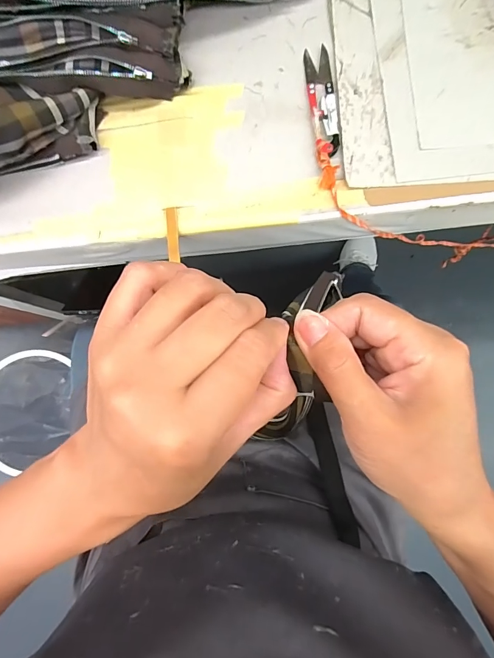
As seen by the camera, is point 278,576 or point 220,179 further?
point 220,179

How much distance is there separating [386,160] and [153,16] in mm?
229

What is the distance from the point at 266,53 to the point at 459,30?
17.3 cm

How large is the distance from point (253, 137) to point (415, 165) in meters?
0.142

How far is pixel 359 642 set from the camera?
200mm

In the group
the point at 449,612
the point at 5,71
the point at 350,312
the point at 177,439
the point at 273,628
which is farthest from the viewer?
the point at 5,71

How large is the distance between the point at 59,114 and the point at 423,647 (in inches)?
17.52

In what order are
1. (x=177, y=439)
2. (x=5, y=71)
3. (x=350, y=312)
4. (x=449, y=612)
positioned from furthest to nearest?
(x=5, y=71), (x=449, y=612), (x=350, y=312), (x=177, y=439)

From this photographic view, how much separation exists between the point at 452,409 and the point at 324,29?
14.10 inches

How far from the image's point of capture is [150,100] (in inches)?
13.43

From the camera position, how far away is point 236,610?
21.0cm

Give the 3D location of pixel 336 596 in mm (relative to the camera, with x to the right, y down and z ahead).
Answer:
(55, 165, 233)

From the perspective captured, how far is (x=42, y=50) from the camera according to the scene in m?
0.307

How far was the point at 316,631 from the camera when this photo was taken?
0.200 metres

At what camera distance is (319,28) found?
13.51 inches

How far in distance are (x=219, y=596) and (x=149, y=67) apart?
391 millimetres

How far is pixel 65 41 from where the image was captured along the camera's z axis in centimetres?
30.8

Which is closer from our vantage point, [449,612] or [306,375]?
[306,375]

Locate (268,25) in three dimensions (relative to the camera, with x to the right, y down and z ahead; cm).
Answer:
(2.0, -28.0, 34.9)

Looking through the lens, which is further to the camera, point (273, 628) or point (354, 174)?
point (354, 174)

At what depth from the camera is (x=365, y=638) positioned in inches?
7.98

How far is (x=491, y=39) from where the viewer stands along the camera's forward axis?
334mm

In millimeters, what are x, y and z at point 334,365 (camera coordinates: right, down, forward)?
(38, 16, 165)
